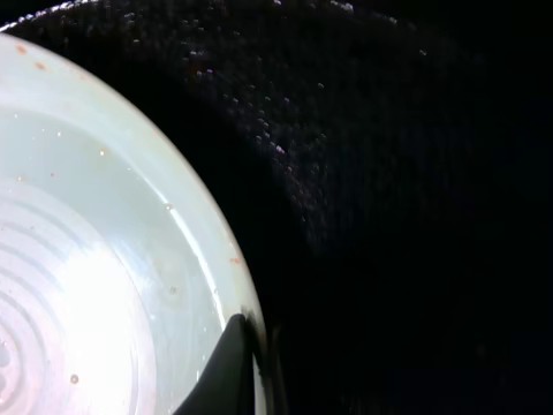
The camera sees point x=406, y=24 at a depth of 94 mm.
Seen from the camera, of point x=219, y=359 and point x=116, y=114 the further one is point x=116, y=114.
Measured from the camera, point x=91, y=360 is 102 mm away.
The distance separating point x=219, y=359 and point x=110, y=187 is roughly 54 mm.
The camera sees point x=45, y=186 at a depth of 97 mm.
